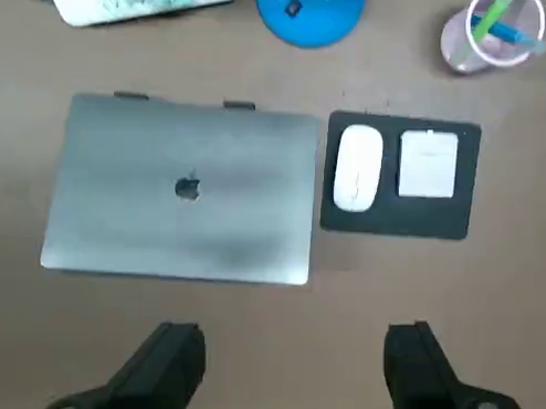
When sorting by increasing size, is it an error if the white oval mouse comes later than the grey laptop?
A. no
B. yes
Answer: B.
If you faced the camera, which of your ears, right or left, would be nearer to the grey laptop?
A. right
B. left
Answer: A.
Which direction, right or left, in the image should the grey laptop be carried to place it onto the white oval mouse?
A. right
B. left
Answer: A.
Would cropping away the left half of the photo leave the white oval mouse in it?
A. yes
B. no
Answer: A.
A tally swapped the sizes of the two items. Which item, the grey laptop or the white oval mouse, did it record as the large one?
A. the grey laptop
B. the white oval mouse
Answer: B.
